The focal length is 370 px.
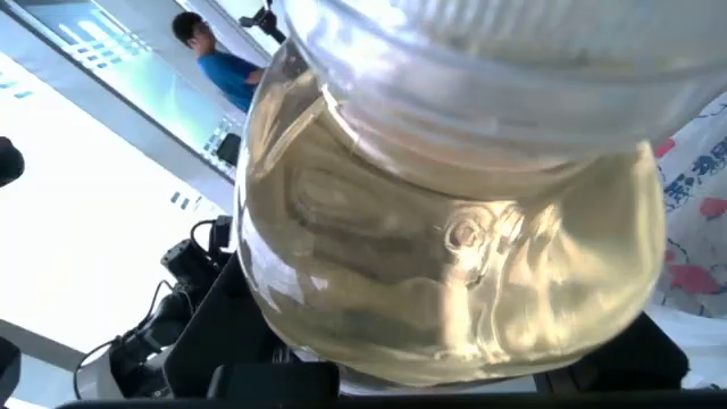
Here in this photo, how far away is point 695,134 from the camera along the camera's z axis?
0.38 metres

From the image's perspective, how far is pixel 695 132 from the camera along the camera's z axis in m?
0.38

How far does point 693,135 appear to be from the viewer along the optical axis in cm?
38.2
